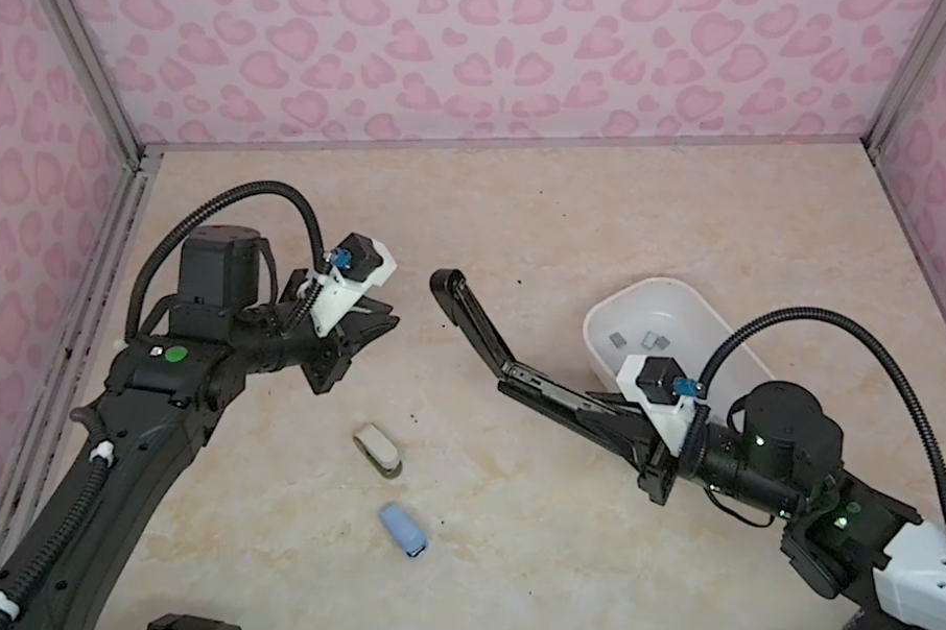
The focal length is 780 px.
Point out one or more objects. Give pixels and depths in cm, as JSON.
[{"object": "beige mini stapler", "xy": [370, 439], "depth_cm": 89.6}, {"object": "blue mini stapler", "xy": [410, 538], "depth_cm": 82.1}]
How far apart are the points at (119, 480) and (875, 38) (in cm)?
110.9
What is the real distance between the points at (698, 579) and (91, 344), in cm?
79.8
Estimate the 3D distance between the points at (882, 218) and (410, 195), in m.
0.697
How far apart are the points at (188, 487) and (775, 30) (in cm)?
97.4
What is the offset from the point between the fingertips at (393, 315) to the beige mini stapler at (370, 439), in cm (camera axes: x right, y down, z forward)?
-3.7, 15.8, 12.0
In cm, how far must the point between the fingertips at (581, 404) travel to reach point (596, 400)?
1.8
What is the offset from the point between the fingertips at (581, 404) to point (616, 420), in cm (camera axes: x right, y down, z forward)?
2.6, 0.4, -4.7
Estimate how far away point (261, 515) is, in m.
0.874
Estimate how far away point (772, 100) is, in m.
1.211
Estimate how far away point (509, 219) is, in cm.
113.8
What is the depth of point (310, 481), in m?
0.897
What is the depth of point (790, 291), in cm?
105.3
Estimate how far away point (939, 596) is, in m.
0.537
